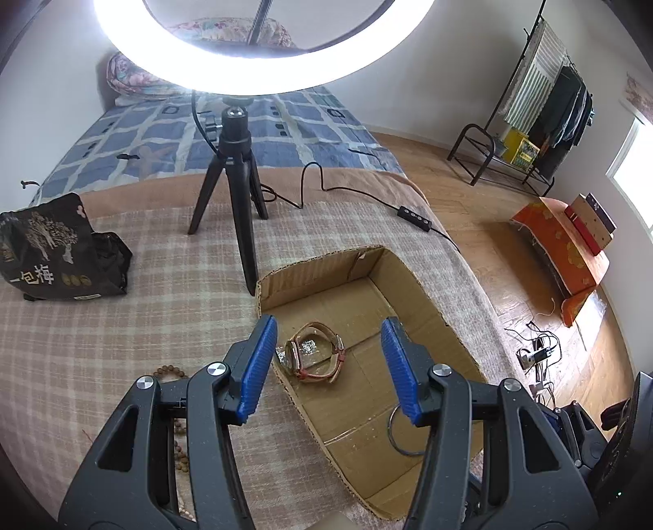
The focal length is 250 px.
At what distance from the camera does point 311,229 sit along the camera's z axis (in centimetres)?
37.7

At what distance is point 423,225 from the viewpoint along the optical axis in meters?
0.45

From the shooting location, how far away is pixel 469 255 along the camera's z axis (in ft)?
3.27

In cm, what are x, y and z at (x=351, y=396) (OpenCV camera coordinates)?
(2.5, 14.6, 23.3)

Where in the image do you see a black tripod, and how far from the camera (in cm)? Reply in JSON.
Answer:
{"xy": [237, 179], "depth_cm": 22.6}

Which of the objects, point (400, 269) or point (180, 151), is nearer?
point (400, 269)

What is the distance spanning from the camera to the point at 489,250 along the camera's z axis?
3.525ft

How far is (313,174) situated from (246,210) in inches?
10.20

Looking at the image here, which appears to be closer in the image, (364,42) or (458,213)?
(364,42)

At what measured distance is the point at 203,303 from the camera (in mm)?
263

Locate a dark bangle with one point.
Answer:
(405, 432)

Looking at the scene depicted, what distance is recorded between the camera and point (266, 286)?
24.6 centimetres

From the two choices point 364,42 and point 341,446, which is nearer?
point 364,42

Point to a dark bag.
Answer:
(52, 252)

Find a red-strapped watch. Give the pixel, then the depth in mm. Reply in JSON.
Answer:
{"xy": [314, 359], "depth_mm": 248}

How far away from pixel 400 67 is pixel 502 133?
3.310 ft

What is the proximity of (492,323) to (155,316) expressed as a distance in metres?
0.48

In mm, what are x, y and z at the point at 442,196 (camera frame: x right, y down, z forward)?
(643, -336, 1272)

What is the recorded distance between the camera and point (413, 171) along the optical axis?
4.486 ft

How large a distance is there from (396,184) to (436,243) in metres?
0.18

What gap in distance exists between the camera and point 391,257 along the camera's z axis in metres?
0.30

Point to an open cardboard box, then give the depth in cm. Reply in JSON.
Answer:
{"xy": [428, 301], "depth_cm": 26.5}
